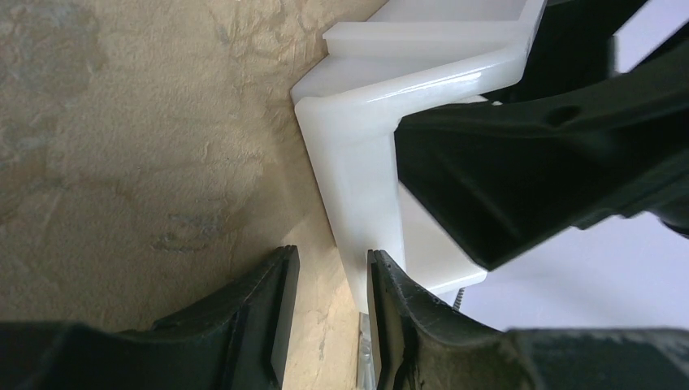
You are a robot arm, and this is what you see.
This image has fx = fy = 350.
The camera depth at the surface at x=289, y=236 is 15.5 centimeters.
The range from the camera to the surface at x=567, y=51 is 16.2 centimeters.
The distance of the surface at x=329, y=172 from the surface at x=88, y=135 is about 7.4 centimeters.
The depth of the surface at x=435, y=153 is 13.1 centimeters.
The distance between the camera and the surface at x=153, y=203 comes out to 9.3 centimeters.
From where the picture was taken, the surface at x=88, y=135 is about 7.6 centimeters away.
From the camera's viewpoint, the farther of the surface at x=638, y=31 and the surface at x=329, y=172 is the surface at x=638, y=31.
